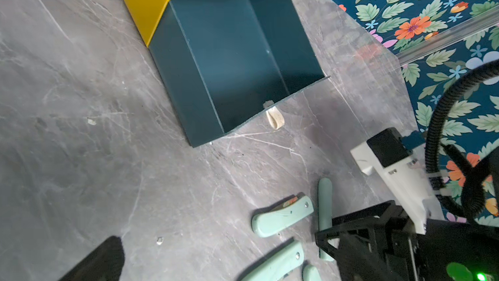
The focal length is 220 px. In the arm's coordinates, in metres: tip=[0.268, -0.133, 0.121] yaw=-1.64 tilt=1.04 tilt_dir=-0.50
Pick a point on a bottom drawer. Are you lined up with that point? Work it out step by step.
Bottom drawer: at (230, 46)
Going straight down, the gripper lands at: (154, 239)
Error right in the picture ≈ 0.062 m
Error up in the picture ≈ 0.206 m
Picture right, in the arm's axes = (cos(yaw), sin(yaw)) = (cos(-1.64), sin(-1.64)) = (-0.069, -0.998)
Picture up, in the arm's axes = (-sin(yaw), cos(yaw)) = (0.998, -0.069)
Move = error right * picture right + error up * picture up = 0.062 * (-0.069, -0.998) + 0.206 * (0.998, -0.069) = (0.201, -0.076) m
Goal = tip + move = (0.268, -0.133) + (0.201, -0.076) = (0.469, -0.209) m
Distance to move = sqrt(0.201^2 + (-0.076)^2) = 0.215 m
Lined up (within 0.02 m)? 0.215 >= 0.02, so no
